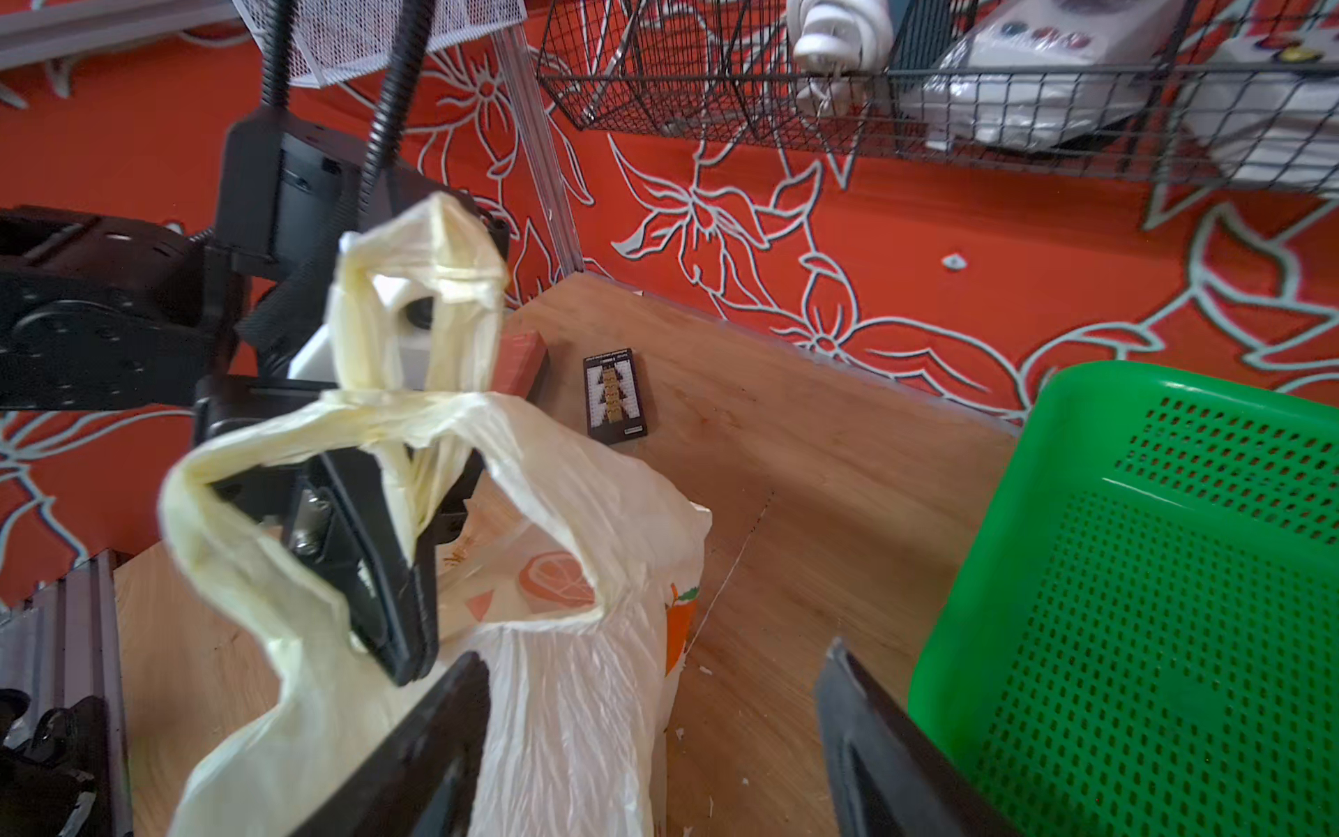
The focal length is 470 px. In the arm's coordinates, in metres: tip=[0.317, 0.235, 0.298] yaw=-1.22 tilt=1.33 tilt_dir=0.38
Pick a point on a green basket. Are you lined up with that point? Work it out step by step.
Green basket: pixel (1127, 678)
Where the gripper would land, going straight down: below the picture
Offset right in the picture ≈ 0.278 m
Offset up in the picture ≈ 0.091 m
Picture right, in the arm's axes = (cos(yaw), sin(yaw)) = (cos(-1.22), sin(-1.22)) = (0.344, -0.939)
Picture up, in the arm's axes = (-sin(yaw), cos(yaw)) = (0.939, 0.344)
Move = offset right × picture right + offset up × picture up = 0.278 × (0.344, -0.939) + 0.091 × (0.939, 0.344) = (0.181, -0.230) m
New position = tip + move = (0.317, 0.235) + (0.181, -0.230) = (0.498, 0.005) m
Length of the move = √(0.181² + (-0.230)²) = 0.293 m
Lined up (within 0.02 m)? 0.293 ≥ 0.02, so no
